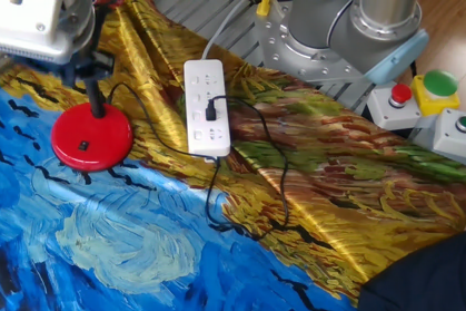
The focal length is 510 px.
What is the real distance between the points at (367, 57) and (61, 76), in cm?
51.4
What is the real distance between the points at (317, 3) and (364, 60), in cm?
13.2
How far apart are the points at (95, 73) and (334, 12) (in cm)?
47.7
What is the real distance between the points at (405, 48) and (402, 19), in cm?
6.0
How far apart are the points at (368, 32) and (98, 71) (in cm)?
45.7
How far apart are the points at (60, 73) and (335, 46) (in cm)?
51.5
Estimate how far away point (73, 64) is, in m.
0.565
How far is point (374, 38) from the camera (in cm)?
83.1
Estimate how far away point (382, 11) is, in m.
0.787
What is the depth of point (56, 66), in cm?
55.9
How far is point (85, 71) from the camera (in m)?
0.650
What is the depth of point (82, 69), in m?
0.651
